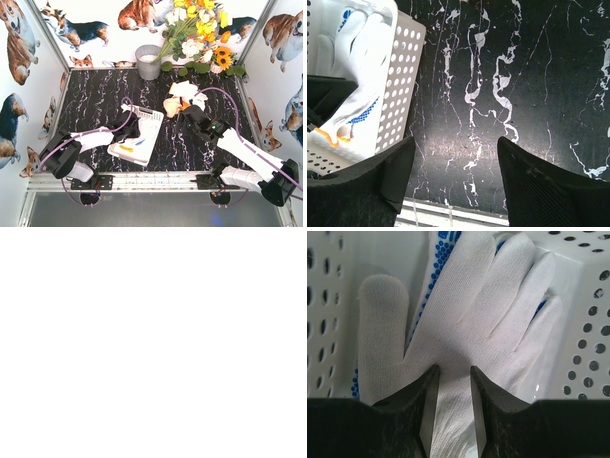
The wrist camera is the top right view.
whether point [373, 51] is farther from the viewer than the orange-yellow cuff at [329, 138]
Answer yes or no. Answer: no
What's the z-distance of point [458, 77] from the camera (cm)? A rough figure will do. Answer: That's 28 centimetres.
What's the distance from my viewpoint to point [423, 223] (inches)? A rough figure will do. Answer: I'd say 14 inches.
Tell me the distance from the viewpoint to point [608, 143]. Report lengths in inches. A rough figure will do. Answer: It's about 9 inches away.
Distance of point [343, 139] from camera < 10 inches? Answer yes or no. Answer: no
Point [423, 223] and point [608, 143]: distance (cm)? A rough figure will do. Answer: 31 centimetres or so.
